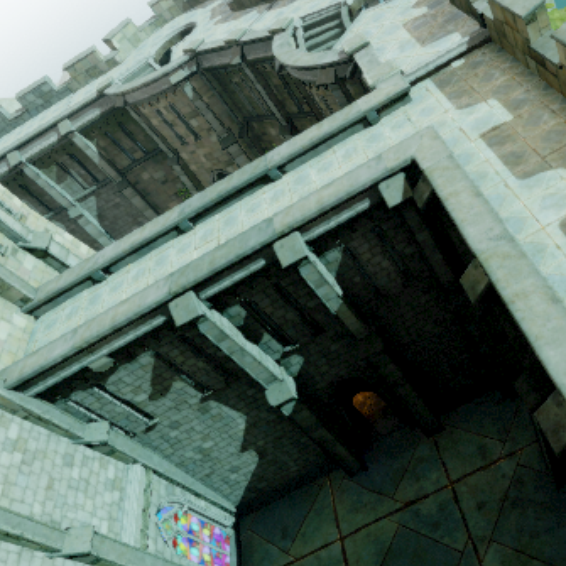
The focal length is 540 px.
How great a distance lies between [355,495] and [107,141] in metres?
25.4

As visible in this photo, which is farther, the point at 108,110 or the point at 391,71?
the point at 108,110

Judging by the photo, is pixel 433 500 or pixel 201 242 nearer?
pixel 201 242

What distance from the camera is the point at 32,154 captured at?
34251 mm

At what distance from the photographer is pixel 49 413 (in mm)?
17075

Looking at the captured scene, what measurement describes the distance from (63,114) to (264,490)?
24015mm

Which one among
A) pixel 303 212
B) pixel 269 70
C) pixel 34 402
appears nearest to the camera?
pixel 303 212

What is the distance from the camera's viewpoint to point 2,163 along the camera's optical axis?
34675mm

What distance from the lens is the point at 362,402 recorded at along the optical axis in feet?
71.9

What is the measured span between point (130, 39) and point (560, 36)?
3108 cm

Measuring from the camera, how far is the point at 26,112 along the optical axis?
119ft

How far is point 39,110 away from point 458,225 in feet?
110

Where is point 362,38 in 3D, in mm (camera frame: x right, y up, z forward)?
(2787, 8558, 17996)

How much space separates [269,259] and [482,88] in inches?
291

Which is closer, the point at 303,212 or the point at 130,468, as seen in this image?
the point at 303,212

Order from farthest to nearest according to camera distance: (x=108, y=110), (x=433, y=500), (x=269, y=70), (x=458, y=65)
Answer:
1. (x=108, y=110)
2. (x=269, y=70)
3. (x=433, y=500)
4. (x=458, y=65)

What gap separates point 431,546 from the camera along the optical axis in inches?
679

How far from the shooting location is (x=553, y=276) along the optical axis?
910 centimetres

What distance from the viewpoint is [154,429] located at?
18889mm

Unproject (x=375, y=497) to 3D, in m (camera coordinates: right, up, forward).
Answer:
(3.38, -7.45, 19.32)

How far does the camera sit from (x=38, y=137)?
33.8 meters

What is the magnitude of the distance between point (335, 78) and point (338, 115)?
168 inches

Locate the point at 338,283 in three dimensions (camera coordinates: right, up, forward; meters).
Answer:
(1.69, 0.04, 15.60)
